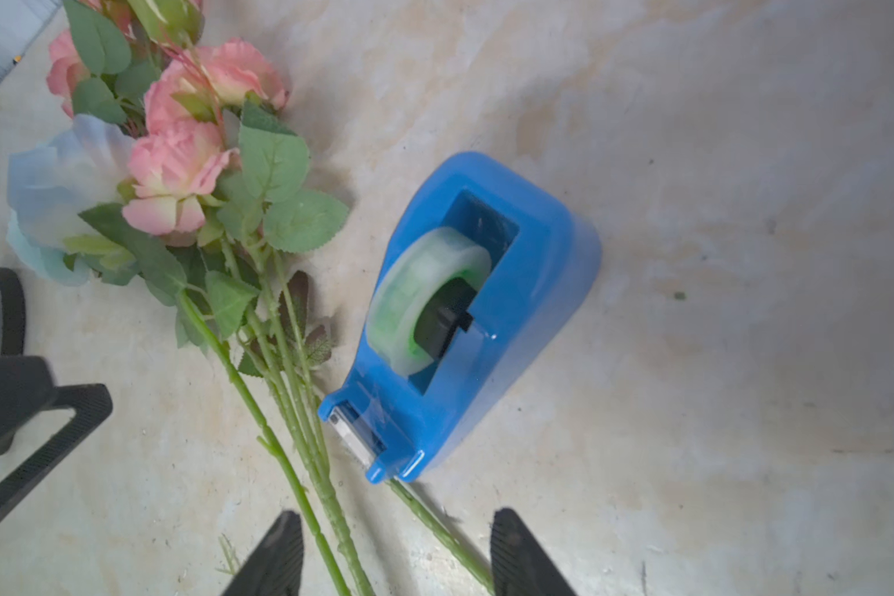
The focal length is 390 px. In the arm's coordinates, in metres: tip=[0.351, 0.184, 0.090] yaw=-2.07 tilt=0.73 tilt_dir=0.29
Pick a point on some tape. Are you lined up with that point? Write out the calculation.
Tape: at (423, 293)
Going straight down, the gripper lands at: (503, 421)
Error right in the picture ~ -0.006 m
Error up in the picture ~ 0.048 m
Picture right, in the arm's axes = (cos(yaw), sin(yaw)) = (cos(-2.07), sin(-2.07)) = (-0.479, -0.878)
Picture up, in the arm's axes = (-sin(yaw), cos(yaw)) = (0.878, -0.479)
Move = error right * picture right + error up * picture up = -0.006 * (-0.479, -0.878) + 0.048 * (0.878, -0.479) = (0.045, -0.018) m
Goal = tip + move = (0.351, 0.184) + (0.045, -0.018) = (0.396, 0.166) m
Distance to move = sqrt(0.045**2 + (-0.018)**2) = 0.048 m
Lined up (within 0.02 m)? 0.048 >= 0.02, so no
